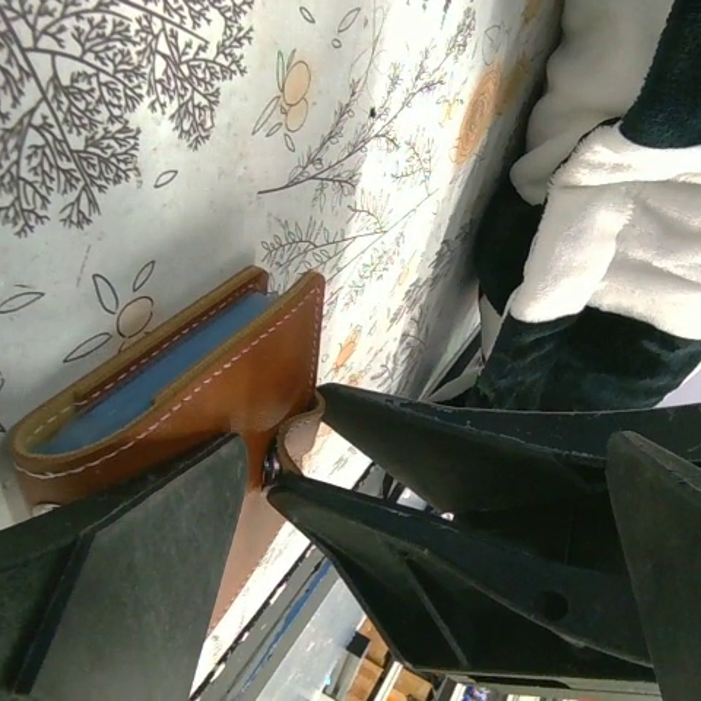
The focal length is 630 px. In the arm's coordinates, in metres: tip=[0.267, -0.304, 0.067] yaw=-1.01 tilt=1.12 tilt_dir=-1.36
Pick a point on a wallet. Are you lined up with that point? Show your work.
Wallet: at (215, 378)
Going straight down, the gripper lands at: (285, 365)
Gap right in the image ≈ -0.015 m
Gap up in the image ≈ 0.023 m (measured in the arm's xy plane; from this camera angle, the point appears below the landing spot)
Image right, in the arm's axes = (cos(yaw), sin(yaw)) = (cos(-1.01), sin(-1.01)) = (0.532, -0.847)
Image up, in the arm's axes = (-sin(yaw), cos(yaw)) = (0.847, 0.532)
Move = gap right × image right + gap up × image up = -0.015 × (0.532, -0.847) + 0.023 × (0.847, 0.532) = (0.012, 0.025) m
Target = tip + move = (0.267, -0.304) + (0.012, 0.025) = (0.279, -0.279) m
Length of the move = √(0.012² + 0.025²) = 0.028 m
Lined up (within 0.02 m)? 0.028 ≥ 0.02, so no
